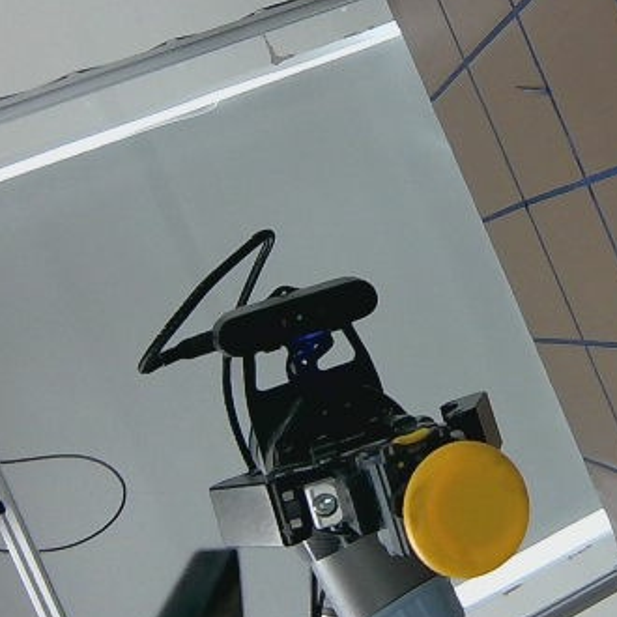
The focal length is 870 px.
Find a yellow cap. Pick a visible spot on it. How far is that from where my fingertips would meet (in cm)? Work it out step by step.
Where the fingertips would meet: at (501, 567), depth ≈ 16.0 cm
Yellow cap: at (464, 513), depth ≈ 24.6 cm
Ahead = object depth - fingertip depth = 24.6 - 16.0 = 8.6 cm
Right of the fingertips ≈ -0.4 cm
Down from the fingertips ≈ 1.5 cm
Distance = √(ahead² + right² + down²) = √(8.6² + (-0.4)² + 1.5²) = 8.7 cm
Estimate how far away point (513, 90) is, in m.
1.21
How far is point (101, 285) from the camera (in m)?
2.36
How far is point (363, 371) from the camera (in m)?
0.45
